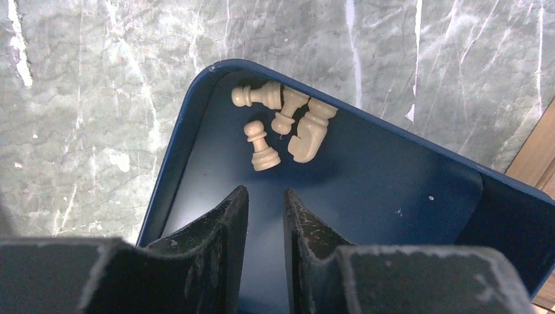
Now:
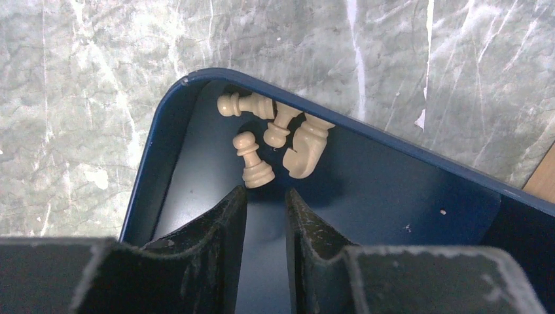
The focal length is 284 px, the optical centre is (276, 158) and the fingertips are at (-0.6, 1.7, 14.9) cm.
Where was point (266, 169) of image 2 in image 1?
[272, 154]
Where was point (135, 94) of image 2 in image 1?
[158, 86]
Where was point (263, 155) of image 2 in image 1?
[270, 142]
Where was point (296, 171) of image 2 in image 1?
[299, 155]
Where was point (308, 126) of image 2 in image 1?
[311, 116]
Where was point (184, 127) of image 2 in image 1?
[200, 116]
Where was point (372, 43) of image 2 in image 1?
[368, 45]
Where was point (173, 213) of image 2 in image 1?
[187, 193]
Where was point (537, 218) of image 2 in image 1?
[518, 200]
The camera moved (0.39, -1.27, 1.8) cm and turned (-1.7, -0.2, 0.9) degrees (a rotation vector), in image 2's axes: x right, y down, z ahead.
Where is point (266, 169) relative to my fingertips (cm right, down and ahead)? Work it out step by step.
In image 1: (272, 154)
Lens distortion: small
With the camera's turn undone = (272, 154) rotated by (1.7, 0.2, -0.9) degrees = (273, 146)
Disparity in y = 146 − 169 = -23 px
Pixels from centre = 146 − 158 = -12 px
Depth = (focal length × move down − pixels from centre × move ahead) ÷ disparity = (284 × (-1.27) − (-12) × 1.8) ÷ (-23) = (-360.68 − (-21.6)) ÷ (-23) = -339.08 ÷ (-23) = 14.7 cm
Right of the camera = (x − centre x) × depth ÷ focal length = (266 − 276) × 14.7 ÷ 284 = -0.5 cm
Down from the camera = (y − centre y) × depth ÷ focal length = (169 − 158) × 14.7 ÷ 284 = 0.6 cm
Offset = (right, down, depth) − fingertips = (-0.5, 0.6, 14.7) − (-0.6, 1.7, 14.9) = (0.1, -1.1, -0.2) cm
If I closed now, would that point be between the fingertips? maybe
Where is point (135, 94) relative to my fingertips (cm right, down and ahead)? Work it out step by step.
In image 1: (158, 86)
Lens distortion: small
With the camera's turn undone = (158, 86) rotated by (1.7, 0.2, -0.9) degrees = (157, 79)
Disparity in x = 157 − 135 = 22 px
Pixels from centre = 157 − 276 = -119 px
Depth = (focal length × move right − pixels from centre × move ahead) ÷ disparity = (284 × 0.39 − (-119) × 1.8) ÷ 22 = (110.76 − (-214.2)) ÷ 22 = 324.96 ÷ 22 = 14.8 cm
Right of the camera = (x − centre x) × depth ÷ focal length = (135 − 276) × 14.8 ÷ 284 = -7.3 cm
Down from the camera = (y − centre y) × depth ÷ focal length = (94 − 158) × 14.8 ÷ 284 = -3.3 cm
Offset = (right, down, depth) − fingertips = (-7.3, -3.3, 14.8) − (-0.6, 1.7, 14.9) = (-6.7, -5.0, -0.1) cm
If I closed now, would that point be between the fingertips? no
